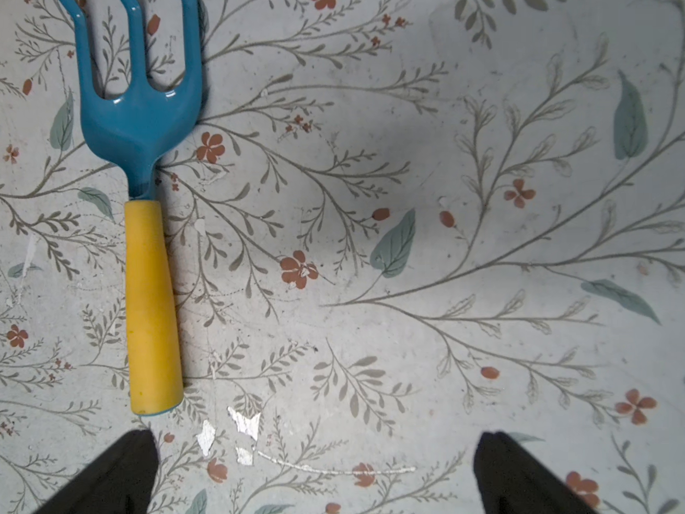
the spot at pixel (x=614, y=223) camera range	16.8 cm
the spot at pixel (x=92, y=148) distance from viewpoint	18.2 cm
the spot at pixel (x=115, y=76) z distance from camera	18.8 cm
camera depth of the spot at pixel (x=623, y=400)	17.4 cm
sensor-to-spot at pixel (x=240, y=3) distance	17.7 cm
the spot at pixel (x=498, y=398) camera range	18.0 cm
